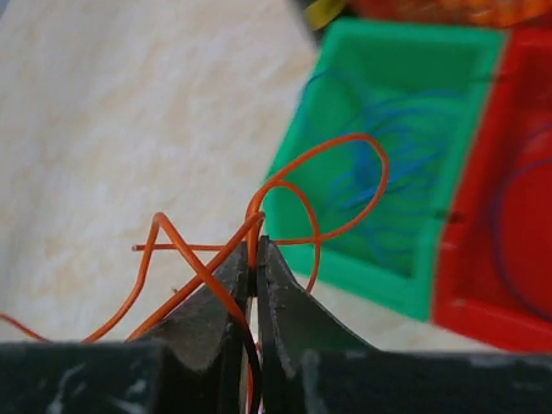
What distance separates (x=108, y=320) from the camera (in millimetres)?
443

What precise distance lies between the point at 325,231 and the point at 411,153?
8.9cm

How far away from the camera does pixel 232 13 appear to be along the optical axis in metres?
0.520

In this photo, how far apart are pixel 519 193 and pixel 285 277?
0.272 meters

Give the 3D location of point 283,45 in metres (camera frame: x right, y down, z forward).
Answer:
(0.007, -0.160, 0.472)

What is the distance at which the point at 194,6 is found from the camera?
55.2 centimetres

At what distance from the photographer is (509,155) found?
33.6 centimetres

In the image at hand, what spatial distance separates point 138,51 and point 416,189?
379 mm

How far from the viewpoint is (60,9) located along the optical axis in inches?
26.83

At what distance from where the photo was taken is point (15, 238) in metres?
0.544

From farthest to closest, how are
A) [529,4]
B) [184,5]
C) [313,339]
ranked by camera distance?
1. [184,5]
2. [529,4]
3. [313,339]

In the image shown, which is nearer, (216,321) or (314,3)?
(216,321)

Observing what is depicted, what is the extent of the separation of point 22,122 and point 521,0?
585mm

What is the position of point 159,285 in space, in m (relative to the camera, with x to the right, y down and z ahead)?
(-0.104, 0.070, 0.435)

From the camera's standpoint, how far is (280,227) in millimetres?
340

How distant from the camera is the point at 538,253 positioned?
12.30 inches

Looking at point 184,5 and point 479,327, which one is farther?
point 184,5

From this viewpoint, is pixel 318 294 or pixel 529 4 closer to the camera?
pixel 529 4

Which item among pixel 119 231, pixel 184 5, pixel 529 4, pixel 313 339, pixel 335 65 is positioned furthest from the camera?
pixel 184 5

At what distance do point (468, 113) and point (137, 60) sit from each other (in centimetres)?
41.1

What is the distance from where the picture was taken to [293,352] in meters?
0.069

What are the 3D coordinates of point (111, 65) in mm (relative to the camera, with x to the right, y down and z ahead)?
(-202, -174, 582)

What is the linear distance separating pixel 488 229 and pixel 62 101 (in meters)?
0.514
